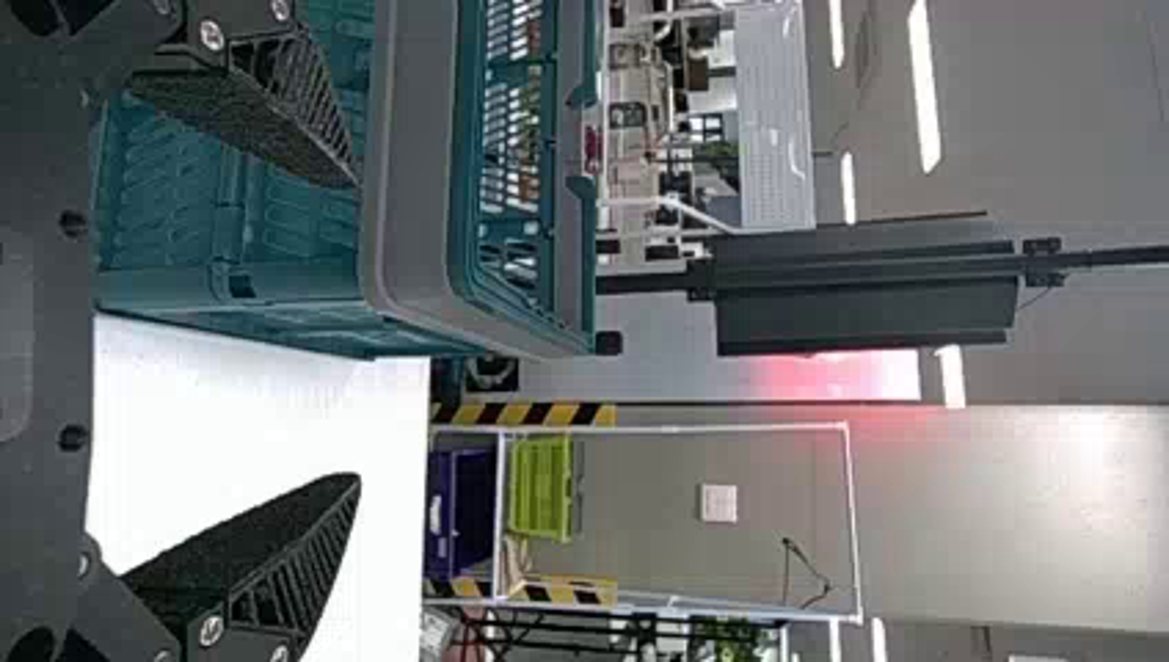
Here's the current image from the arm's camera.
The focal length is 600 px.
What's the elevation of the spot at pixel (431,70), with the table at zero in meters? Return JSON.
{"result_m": 0.218}
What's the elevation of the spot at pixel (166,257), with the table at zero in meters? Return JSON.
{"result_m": 0.056}
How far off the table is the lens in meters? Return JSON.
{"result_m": 0.363}
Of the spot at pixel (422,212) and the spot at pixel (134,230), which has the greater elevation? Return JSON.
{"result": "spot at pixel (422,212)"}
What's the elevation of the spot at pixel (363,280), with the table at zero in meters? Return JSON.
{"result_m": 0.192}
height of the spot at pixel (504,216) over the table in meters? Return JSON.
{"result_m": 0.148}
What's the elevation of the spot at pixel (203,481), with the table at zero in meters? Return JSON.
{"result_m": 0.000}
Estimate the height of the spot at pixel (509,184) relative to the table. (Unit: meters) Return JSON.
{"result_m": 0.146}
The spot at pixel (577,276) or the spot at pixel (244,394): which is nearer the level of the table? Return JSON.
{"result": "spot at pixel (244,394)"}
